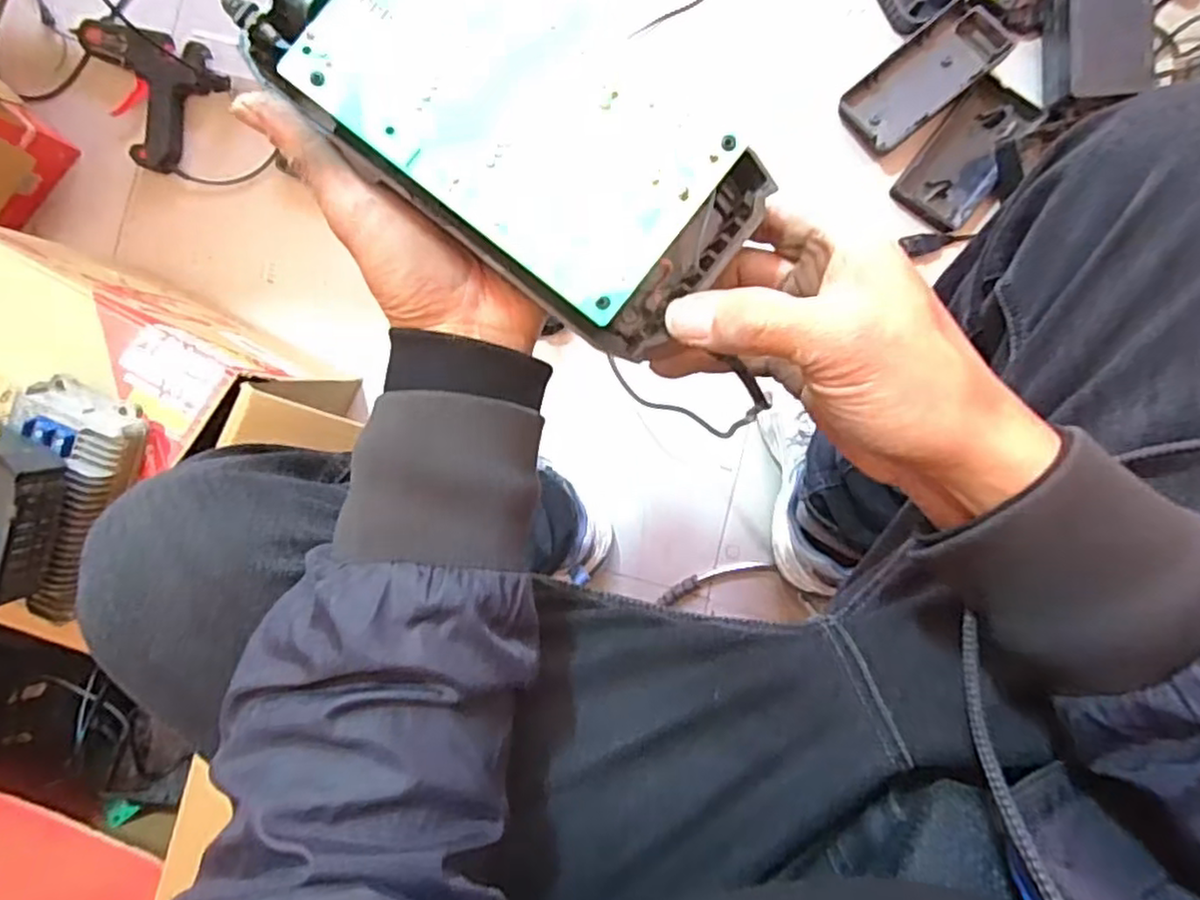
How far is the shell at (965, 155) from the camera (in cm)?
76.6
